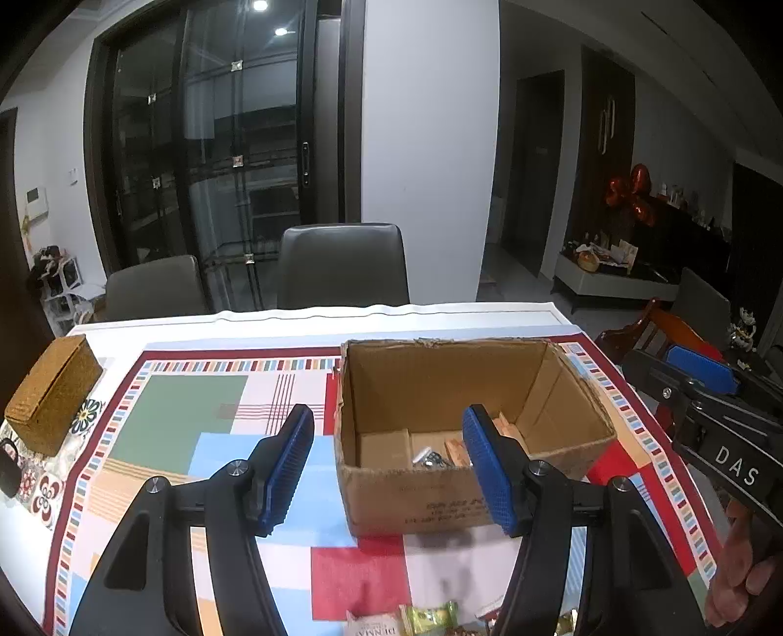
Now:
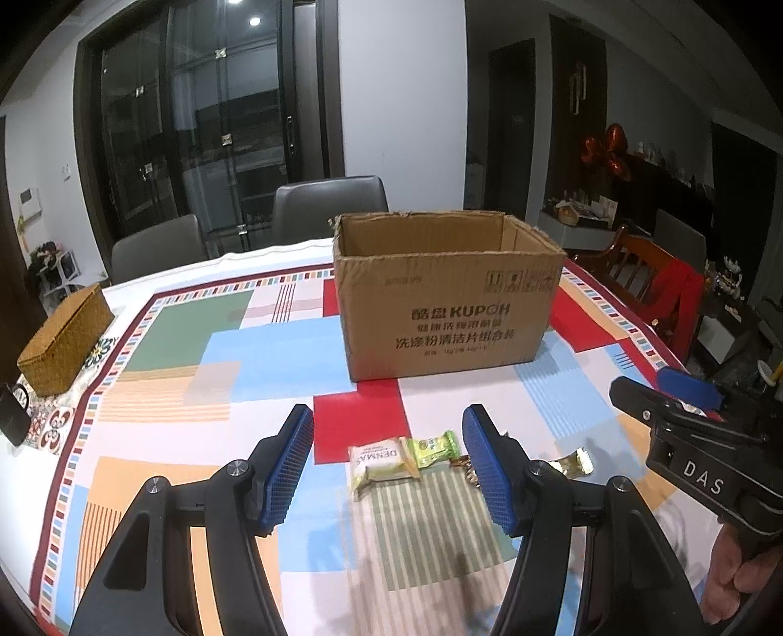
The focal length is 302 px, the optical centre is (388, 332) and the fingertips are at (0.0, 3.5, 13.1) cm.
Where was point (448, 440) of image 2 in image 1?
[447, 612]
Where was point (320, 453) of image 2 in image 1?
[316, 611]
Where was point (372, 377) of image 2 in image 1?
[375, 533]
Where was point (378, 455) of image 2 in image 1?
[376, 632]
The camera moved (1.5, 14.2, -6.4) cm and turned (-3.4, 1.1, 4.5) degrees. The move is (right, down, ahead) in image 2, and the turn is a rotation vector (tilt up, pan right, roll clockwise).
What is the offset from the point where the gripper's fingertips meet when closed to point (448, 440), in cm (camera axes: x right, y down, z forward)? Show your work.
Match in image 1: (447, 612)
Lens distortion: too large to triangulate
Depth ≈ 26.2 cm
Right of the camera ≈ 5.5 cm
Down from the camera ≈ 9.9 cm
From the fingertips = (right, down, depth) − fingertips = (5.5, 9.9, 26.2) − (0.0, 3.5, 13.1) = (5.5, 6.4, 13.1) cm
Between the fingers? no
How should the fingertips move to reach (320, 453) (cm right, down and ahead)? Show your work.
Match in image 1: (316, 611)
Lens distortion: too large to triangulate
Depth ≈ 26.7 cm
Right of the camera ≈ -6.5 cm
Down from the camera ≈ 11.5 cm
From the fingertips = (right, down, depth) − fingertips = (-6.5, 11.5, 26.7) − (0.0, 3.5, 13.1) = (-6.5, 8.0, 13.6) cm
Between the fingers? no
